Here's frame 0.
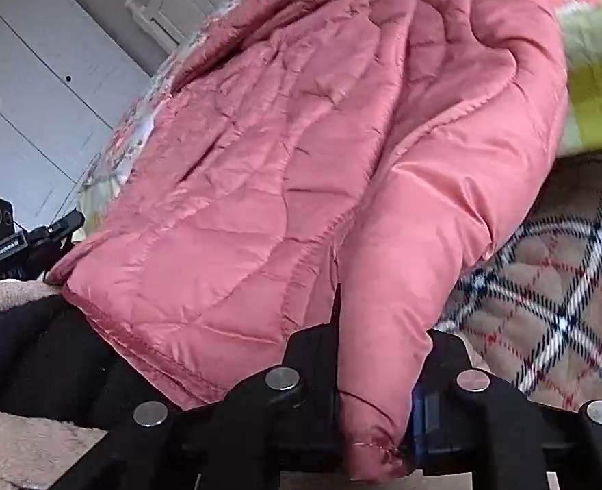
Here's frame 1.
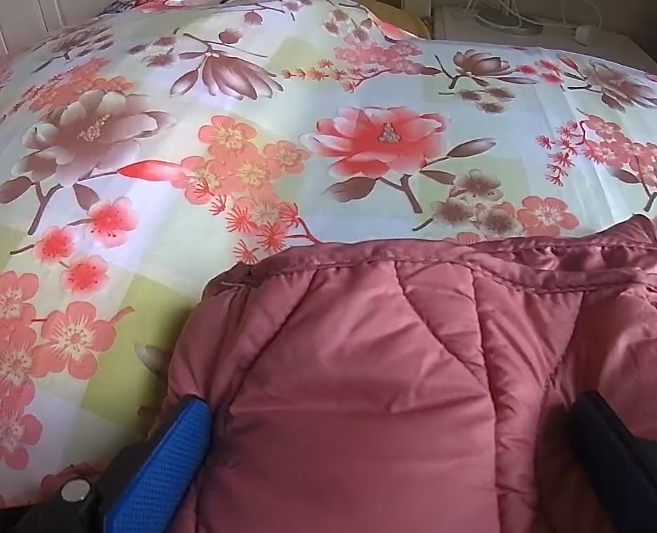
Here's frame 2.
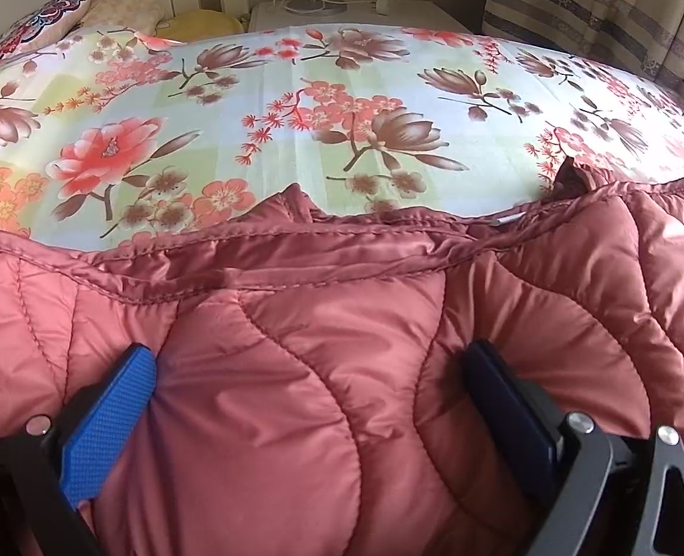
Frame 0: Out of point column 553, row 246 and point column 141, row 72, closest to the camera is point column 553, row 246.
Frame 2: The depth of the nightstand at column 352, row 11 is 70.1 cm.
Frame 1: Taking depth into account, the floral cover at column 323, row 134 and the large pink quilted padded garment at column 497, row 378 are 17.6 cm apart.
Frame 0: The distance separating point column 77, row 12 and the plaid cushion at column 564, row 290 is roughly 282.5 cm.
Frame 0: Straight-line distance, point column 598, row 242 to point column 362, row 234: 22.3 cm.
